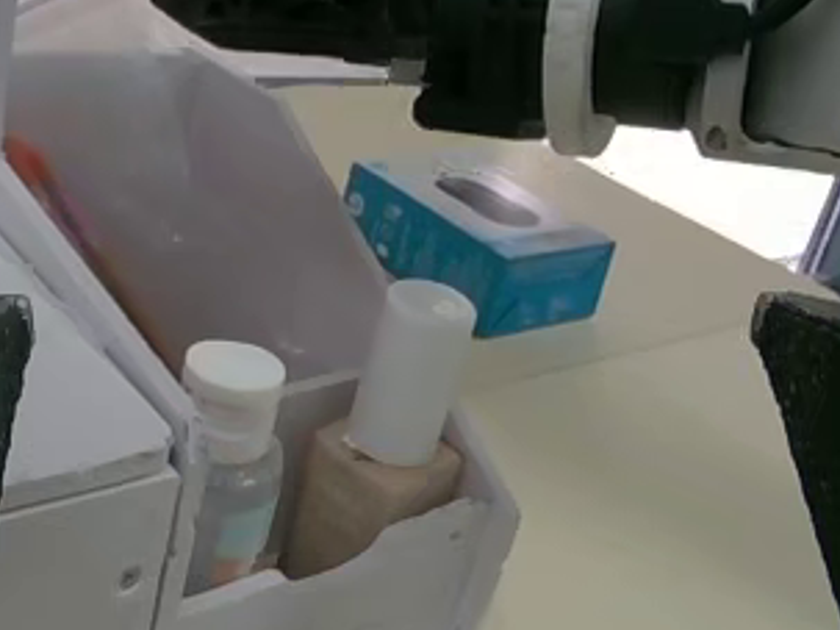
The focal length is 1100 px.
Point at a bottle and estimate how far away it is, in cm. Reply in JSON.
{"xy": [234, 384], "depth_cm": 24.1}
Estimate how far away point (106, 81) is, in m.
0.364
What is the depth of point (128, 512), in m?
0.205
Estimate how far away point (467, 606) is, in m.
0.311
